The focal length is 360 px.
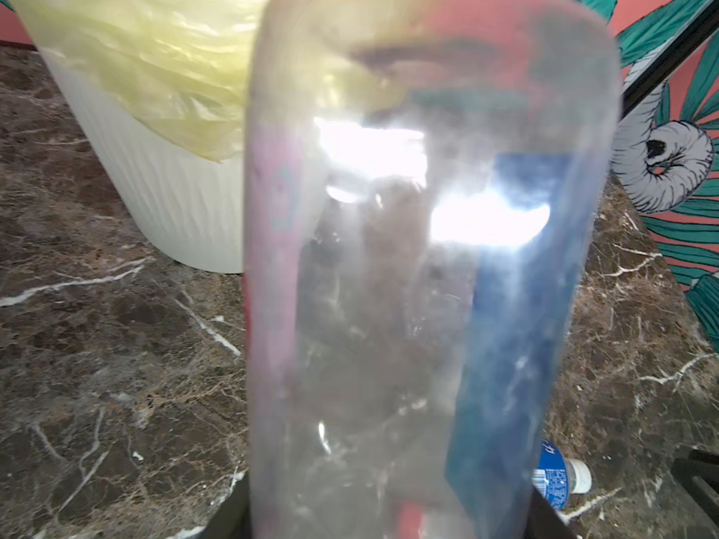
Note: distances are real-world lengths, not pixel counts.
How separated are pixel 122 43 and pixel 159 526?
0.321 meters

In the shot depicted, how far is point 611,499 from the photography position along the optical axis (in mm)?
408

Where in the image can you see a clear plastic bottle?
(406,287)

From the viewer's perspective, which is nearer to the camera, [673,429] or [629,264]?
[673,429]

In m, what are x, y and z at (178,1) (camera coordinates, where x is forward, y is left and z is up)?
(0.148, 0.072, 0.101)

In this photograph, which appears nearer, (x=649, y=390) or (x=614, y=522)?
(x=614, y=522)

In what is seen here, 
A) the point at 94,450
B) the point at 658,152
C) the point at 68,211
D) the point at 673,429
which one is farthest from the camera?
the point at 658,152

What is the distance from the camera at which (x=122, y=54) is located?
0.536 ft

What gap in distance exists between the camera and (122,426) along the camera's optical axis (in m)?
0.324

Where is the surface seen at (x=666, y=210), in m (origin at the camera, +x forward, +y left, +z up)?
(0.689, -0.621, 0.112)

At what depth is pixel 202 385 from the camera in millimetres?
353

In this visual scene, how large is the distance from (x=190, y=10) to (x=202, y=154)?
0.068 meters

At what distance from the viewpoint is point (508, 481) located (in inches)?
3.13

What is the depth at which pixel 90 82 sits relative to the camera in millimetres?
177

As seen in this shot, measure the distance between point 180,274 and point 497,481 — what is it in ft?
1.271

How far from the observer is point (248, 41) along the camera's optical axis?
0.164 metres

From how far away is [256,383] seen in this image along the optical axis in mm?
85

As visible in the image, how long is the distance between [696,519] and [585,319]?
0.251 meters

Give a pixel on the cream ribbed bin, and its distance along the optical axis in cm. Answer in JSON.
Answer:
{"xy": [144, 192], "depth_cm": 29.3}
